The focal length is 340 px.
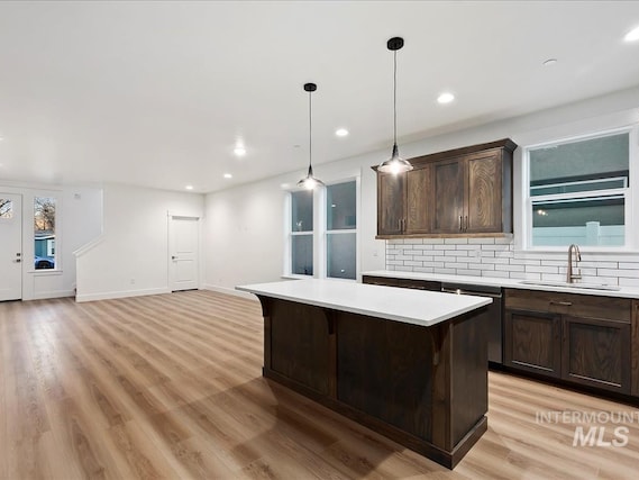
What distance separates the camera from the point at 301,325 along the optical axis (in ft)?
9.57

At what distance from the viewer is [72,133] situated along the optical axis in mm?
4232

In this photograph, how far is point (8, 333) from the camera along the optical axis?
191 inches

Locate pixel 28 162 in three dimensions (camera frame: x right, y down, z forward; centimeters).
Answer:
(-499, -133, 571)

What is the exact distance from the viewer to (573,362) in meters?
2.94

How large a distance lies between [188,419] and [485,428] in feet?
6.97

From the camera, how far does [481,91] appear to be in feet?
10.6

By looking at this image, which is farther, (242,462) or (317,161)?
(317,161)

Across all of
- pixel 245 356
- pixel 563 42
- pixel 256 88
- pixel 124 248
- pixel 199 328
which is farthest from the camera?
pixel 124 248

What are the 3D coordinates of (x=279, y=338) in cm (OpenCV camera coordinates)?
(-38, 92, 315)

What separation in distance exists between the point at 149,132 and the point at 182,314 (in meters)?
3.30

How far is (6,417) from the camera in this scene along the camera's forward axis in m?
2.51

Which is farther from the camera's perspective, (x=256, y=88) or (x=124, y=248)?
(x=124, y=248)

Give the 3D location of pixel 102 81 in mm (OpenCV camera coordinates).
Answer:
(-1888, -1377, 2910)

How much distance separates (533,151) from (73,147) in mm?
6082

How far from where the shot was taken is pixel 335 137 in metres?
4.59

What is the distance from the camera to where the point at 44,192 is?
7701 millimetres

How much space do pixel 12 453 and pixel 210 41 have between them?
2.98 metres

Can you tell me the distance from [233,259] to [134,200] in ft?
8.94

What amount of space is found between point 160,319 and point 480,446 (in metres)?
5.10

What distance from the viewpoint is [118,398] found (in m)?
2.83

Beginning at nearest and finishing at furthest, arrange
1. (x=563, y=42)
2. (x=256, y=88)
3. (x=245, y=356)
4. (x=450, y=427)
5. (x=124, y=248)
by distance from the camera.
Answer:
(x=450, y=427) < (x=563, y=42) < (x=256, y=88) < (x=245, y=356) < (x=124, y=248)
